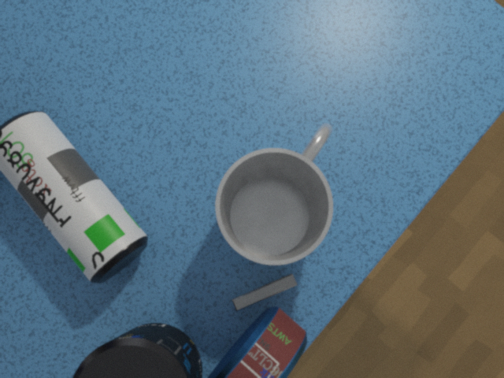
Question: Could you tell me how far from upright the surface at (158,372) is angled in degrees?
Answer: 90 deg.

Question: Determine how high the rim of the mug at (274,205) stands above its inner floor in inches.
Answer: 3 in.

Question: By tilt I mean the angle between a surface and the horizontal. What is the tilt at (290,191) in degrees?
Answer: 0 deg.

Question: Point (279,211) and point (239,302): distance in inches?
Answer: 3 in.

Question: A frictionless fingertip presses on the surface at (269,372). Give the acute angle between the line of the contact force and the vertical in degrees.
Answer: 12 deg.

